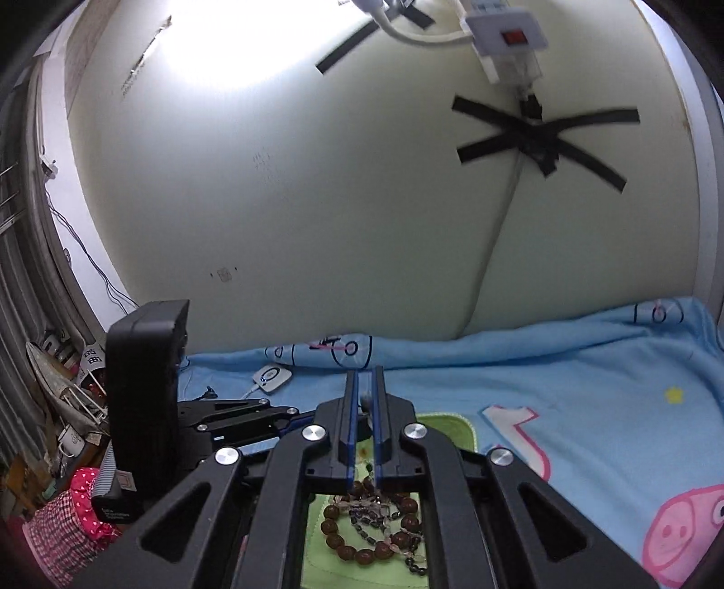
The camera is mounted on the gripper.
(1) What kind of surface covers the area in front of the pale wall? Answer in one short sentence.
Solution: It is covered by a blue cloth with a cartoon pig print.
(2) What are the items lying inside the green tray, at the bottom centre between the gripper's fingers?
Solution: Strings of beads
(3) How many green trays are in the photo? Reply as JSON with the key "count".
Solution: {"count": 1}
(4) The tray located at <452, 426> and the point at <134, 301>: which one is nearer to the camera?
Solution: tray located at <452, 426>
